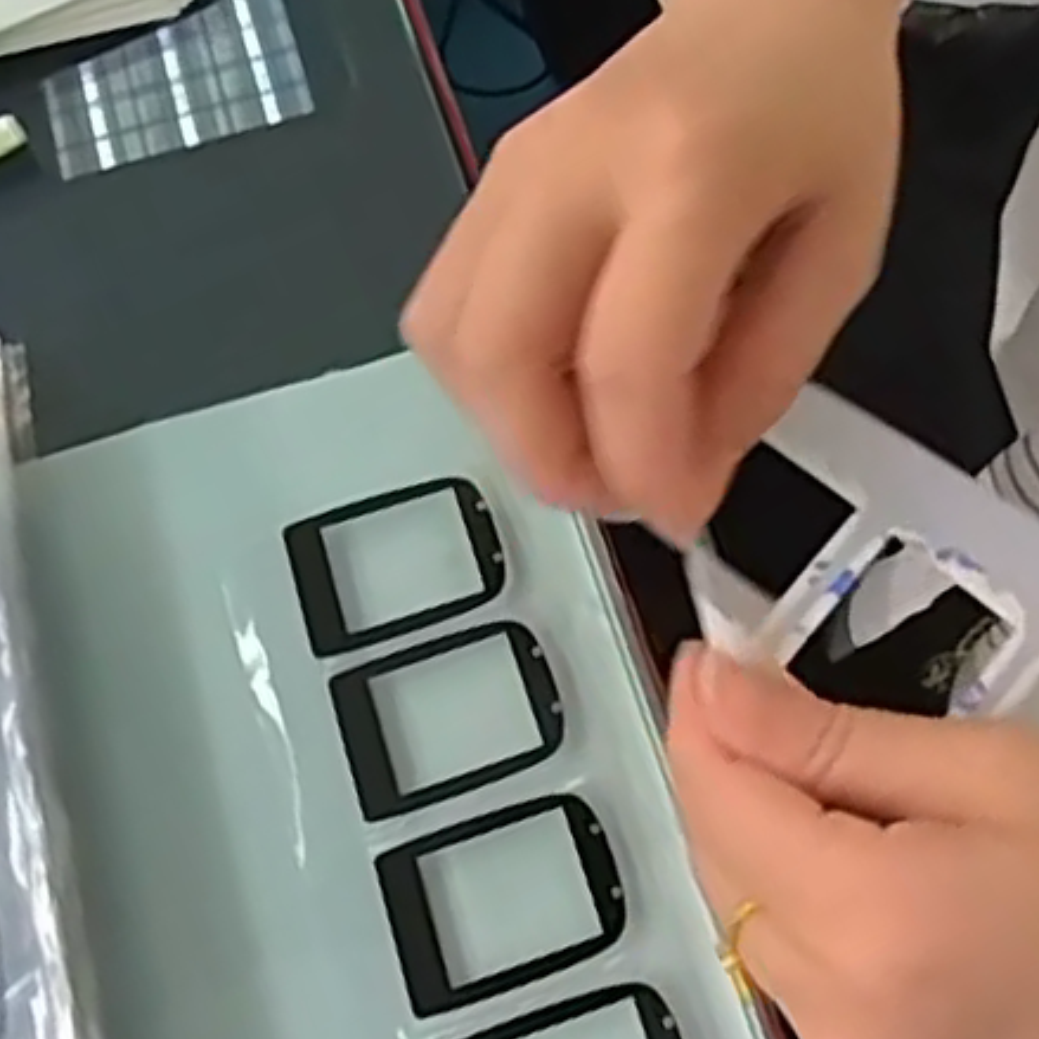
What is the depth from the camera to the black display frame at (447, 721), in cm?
31.7
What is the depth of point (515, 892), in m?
0.298
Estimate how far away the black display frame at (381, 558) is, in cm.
33.5
